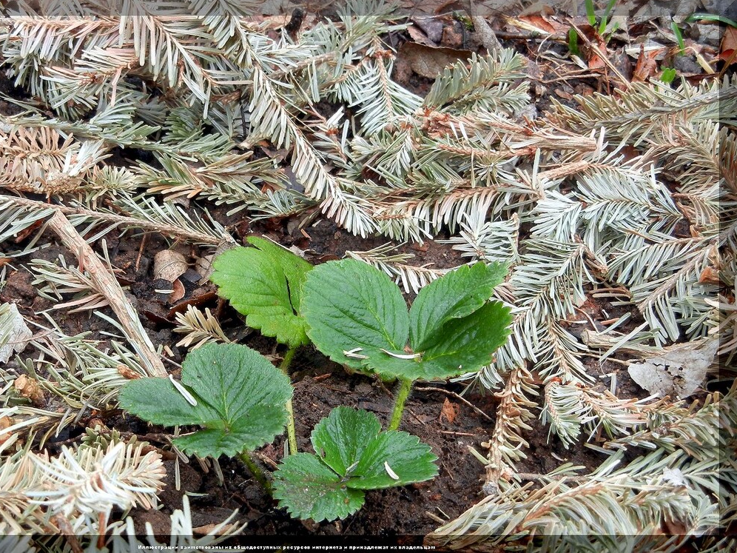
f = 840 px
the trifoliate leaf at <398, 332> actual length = 74 millimeters
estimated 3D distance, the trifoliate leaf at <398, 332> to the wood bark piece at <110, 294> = 115 millimeters
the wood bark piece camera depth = 333 millimeters
